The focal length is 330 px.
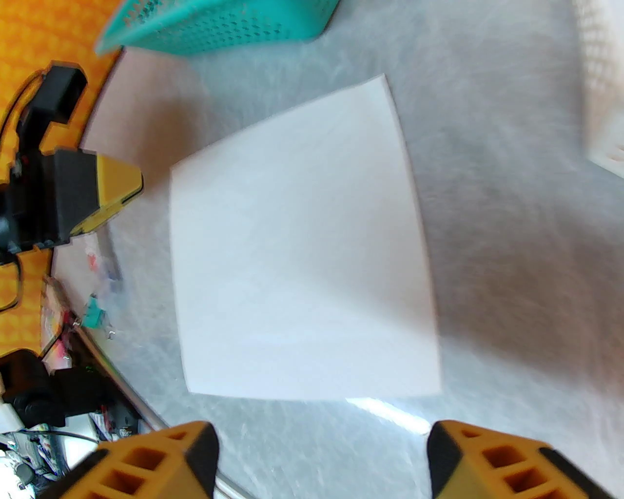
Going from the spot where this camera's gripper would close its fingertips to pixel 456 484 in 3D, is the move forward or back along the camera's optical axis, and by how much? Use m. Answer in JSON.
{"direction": "back", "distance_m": 0.026}

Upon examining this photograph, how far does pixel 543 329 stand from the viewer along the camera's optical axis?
0.459ft

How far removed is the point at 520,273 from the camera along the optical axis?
148 mm

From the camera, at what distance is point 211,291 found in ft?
0.780

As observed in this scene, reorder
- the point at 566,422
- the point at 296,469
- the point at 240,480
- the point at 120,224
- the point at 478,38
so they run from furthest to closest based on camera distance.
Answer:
1. the point at 120,224
2. the point at 240,480
3. the point at 296,469
4. the point at 478,38
5. the point at 566,422

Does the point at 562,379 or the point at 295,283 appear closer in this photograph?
the point at 562,379

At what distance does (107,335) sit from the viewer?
0.316 m

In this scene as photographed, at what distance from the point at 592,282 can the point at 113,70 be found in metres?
0.661

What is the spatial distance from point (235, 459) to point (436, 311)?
7.61 inches

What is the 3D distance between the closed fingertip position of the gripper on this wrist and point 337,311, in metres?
0.106

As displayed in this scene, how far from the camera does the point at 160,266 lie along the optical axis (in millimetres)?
269

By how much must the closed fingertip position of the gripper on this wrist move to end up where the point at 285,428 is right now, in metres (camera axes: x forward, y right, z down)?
(0.115, -0.023, 0.062)

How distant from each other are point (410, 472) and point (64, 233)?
261 millimetres

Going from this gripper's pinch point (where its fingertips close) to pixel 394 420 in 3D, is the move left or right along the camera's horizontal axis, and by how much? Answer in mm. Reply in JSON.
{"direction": "right", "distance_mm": 44}

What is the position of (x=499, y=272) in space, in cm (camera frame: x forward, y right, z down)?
(15.3, 9.8, 0.2)

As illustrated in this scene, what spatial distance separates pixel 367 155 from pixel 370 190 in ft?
0.074

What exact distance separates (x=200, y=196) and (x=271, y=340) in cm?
13.0

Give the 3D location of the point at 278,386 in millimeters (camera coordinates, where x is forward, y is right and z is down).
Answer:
(209, -25, 80)

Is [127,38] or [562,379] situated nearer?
[562,379]

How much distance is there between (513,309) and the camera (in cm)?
14.9

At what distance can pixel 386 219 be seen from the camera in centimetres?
18.2

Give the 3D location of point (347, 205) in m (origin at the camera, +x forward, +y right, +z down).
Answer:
(0.193, 0.019, -0.037)

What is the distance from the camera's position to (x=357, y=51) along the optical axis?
195 millimetres

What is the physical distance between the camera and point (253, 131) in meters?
0.229

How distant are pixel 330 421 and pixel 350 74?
0.762 feet

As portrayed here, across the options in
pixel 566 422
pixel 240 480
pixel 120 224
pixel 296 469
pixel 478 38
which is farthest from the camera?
pixel 120 224

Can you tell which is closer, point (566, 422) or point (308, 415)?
point (566, 422)
